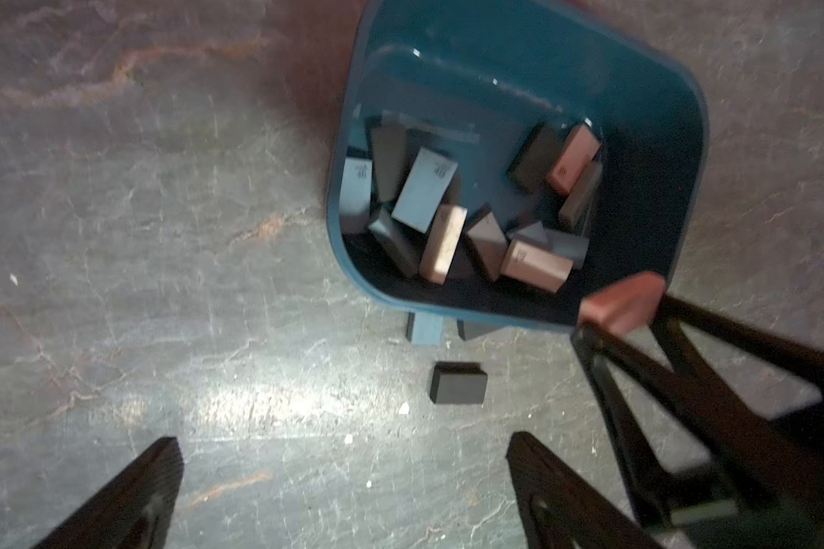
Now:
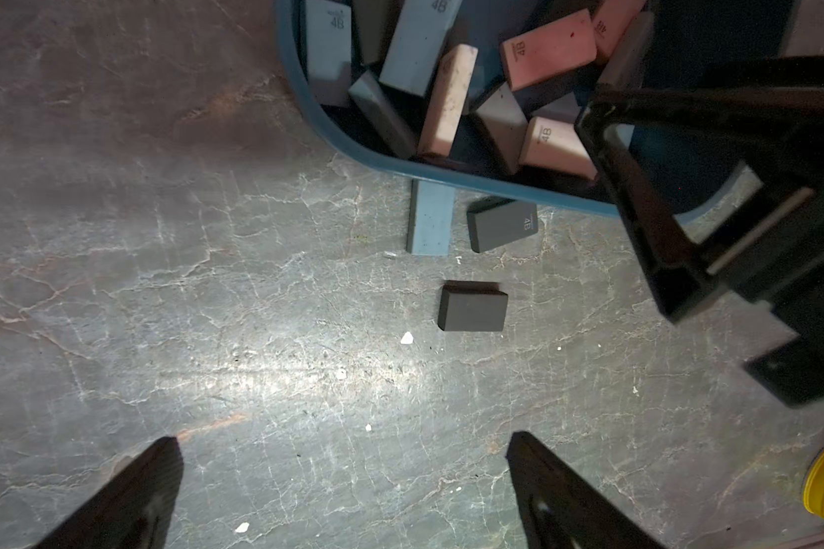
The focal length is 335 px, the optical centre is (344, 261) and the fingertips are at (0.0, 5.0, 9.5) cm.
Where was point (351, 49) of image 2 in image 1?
[370, 191]
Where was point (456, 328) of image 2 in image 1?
[445, 401]
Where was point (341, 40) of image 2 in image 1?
[363, 186]
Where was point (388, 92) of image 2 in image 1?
[398, 224]
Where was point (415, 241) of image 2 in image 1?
[414, 333]
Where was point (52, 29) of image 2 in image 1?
[143, 175]
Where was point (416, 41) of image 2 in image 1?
[421, 194]
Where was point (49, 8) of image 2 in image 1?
[143, 160]
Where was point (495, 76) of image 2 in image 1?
[483, 205]
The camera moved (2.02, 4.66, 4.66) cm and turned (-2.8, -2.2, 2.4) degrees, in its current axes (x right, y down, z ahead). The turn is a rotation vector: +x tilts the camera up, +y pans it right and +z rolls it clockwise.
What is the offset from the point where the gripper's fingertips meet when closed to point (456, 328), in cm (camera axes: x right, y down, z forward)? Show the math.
In image 1: (445, 401)
Lens distortion: small, but non-square pixels can throw off triangulation
Estimated depth ≈ 21.9 cm
Right of the camera ≈ 7.4 cm
Down from the camera ≈ 4.1 cm
Offset = (right, down, depth) - fingertips = (7.4, 4.1, 21.9) - (0.0, 5.0, 9.5) = (7.4, -0.9, 12.4) cm
Would the fingertips close on that exact spot? no
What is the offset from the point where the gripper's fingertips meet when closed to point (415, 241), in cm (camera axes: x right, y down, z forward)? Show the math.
In image 1: (414, 333)
Lens distortion: small, but non-square pixels can throw off triangulation
Estimated depth ≈ 20.1 cm
Right of the camera = (x - centre x) · depth / focal length = (415 - 344) · 20.1 / 335 = 4.3 cm
Down from the camera = (y - centre y) · depth / focal length = (241 - 261) · 20.1 / 335 = -1.2 cm
Offset = (right, down, depth) - fingertips = (4.3, -1.2, 20.1) - (0.0, 5.0, 9.5) = (4.3, -6.2, 10.6) cm
Would the fingertips close on that exact spot? no
